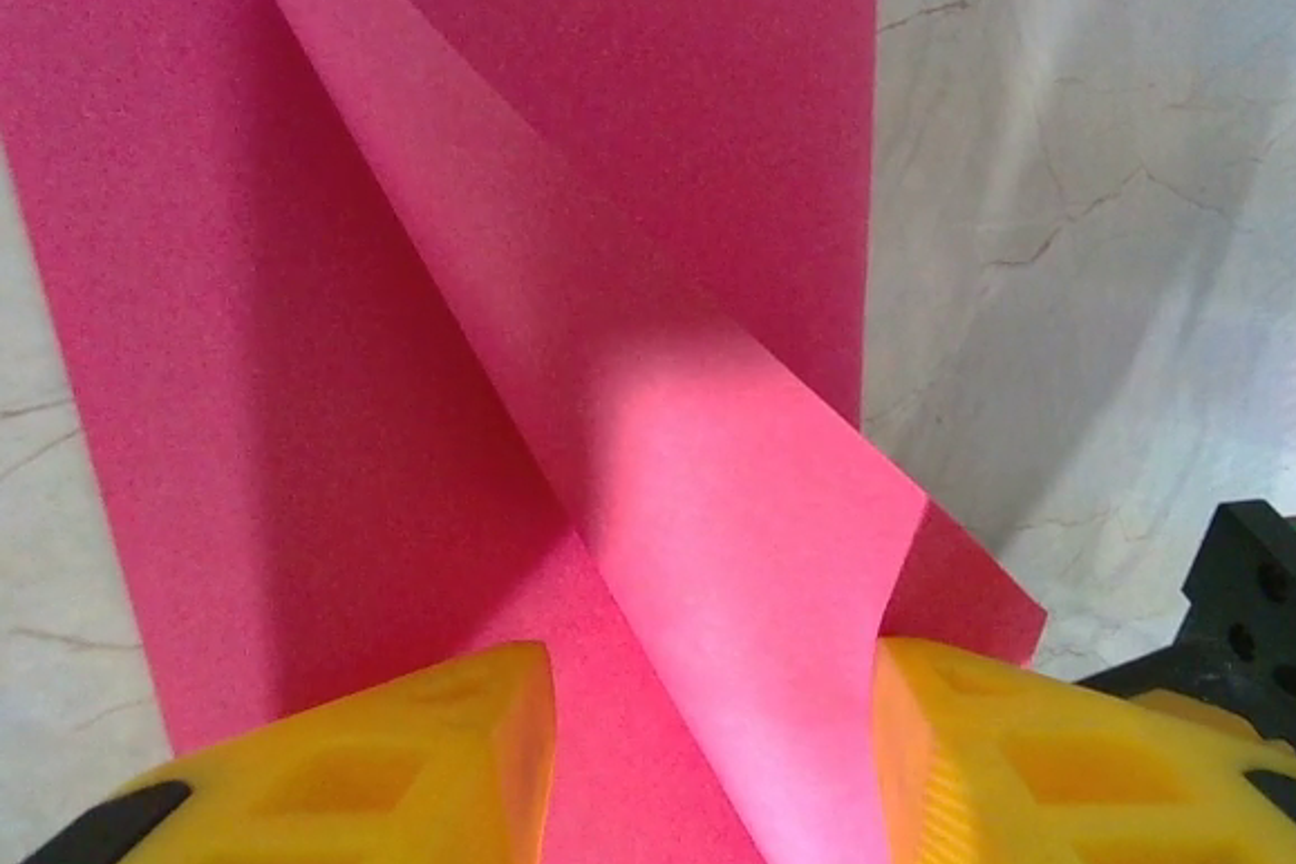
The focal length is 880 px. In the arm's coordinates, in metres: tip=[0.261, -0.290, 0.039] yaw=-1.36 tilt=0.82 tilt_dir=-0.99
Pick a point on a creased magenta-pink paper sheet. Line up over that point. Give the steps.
Creased magenta-pink paper sheet: at (390, 271)
Going straight down, the gripper lands at: (711, 687)
Error right in the picture ≈ -0.023 m
Error up in the picture ≈ 0.045 m
Picture right, in the arm's axes = (cos(yaw), sin(yaw)) = (cos(-1.36), sin(-1.36)) = (0.209, -0.978)
Picture up, in the arm's axes = (-sin(yaw), cos(yaw)) = (0.978, 0.209)
Move = error right * picture right + error up * picture up = -0.023 * (0.209, -0.978) + 0.045 * (0.978, 0.209) = (0.039, 0.032) m
Target = tip + move = (0.261, -0.290) + (0.039, 0.032) = (0.300, -0.258) m
Length of the move = sqrt(0.039^2 + 0.032^2) = 0.050 m
Already lined up (within 0.02 m)? 0.050 >= 0.02, so no
